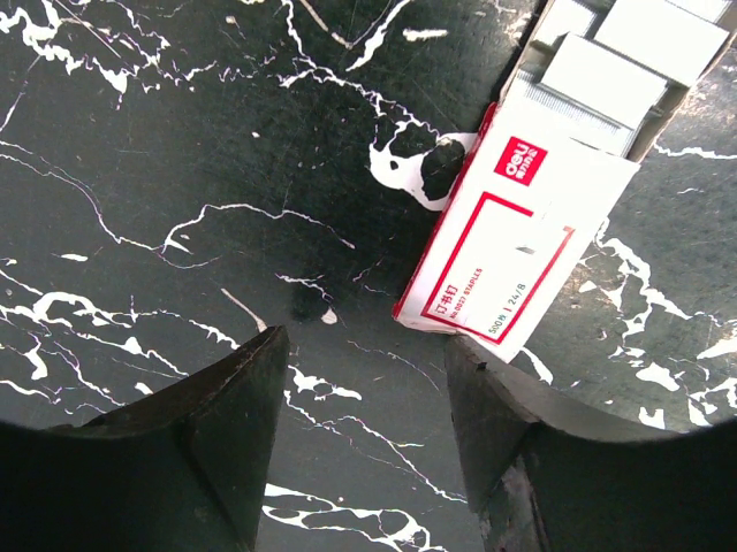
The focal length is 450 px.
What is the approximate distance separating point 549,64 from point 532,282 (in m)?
0.056

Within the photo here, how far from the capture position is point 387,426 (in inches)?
6.84

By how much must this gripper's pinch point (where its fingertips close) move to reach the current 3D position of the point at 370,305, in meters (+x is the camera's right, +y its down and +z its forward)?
(0.002, -0.011, 0.002)

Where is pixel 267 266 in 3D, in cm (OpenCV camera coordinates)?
(-3.4, -0.5, 15.1)

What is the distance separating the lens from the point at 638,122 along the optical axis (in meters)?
0.108

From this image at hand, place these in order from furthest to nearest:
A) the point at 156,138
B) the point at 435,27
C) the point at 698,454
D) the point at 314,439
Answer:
1. the point at 314,439
2. the point at 156,138
3. the point at 435,27
4. the point at 698,454

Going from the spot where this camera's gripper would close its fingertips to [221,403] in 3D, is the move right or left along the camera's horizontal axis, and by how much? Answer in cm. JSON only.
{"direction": "left", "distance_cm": 2.7}

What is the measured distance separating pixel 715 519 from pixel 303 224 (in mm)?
122

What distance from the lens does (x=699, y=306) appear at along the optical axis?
135mm

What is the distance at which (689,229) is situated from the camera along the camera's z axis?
0.413 ft

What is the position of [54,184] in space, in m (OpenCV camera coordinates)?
(-0.106, -0.032, 0.150)

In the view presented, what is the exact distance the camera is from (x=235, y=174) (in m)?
0.139

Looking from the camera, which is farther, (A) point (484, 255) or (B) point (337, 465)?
(B) point (337, 465)

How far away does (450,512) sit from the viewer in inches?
7.45

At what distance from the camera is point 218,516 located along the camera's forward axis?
85 millimetres

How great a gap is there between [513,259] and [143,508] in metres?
0.101

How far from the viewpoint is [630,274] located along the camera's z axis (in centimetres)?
13.4

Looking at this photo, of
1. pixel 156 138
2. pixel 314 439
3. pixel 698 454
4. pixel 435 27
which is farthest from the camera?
pixel 314 439

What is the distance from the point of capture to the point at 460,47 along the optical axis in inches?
4.53

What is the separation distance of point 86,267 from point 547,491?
166mm

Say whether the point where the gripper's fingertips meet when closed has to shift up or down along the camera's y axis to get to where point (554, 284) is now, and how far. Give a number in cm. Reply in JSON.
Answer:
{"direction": "up", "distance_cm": 1.8}

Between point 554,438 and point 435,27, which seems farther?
point 435,27

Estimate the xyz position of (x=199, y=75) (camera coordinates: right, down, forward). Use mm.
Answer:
(-49, -59, 128)

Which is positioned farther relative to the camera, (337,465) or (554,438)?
(337,465)

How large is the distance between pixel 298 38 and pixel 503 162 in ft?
0.210

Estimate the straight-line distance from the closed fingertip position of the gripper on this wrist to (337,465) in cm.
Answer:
7.0

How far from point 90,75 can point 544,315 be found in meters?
0.157
